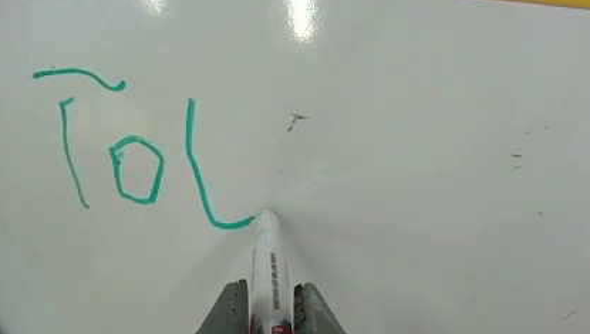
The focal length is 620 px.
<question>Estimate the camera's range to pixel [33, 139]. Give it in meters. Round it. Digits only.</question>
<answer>0.23</answer>
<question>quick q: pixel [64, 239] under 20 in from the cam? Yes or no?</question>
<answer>Yes.</answer>
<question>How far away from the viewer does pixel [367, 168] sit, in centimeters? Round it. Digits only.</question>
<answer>20</answer>
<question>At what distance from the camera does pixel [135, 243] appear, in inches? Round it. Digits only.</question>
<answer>9</answer>
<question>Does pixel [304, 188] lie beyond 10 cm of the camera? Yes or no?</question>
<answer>Yes.</answer>
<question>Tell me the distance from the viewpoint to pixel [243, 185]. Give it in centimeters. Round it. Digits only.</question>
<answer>22</answer>
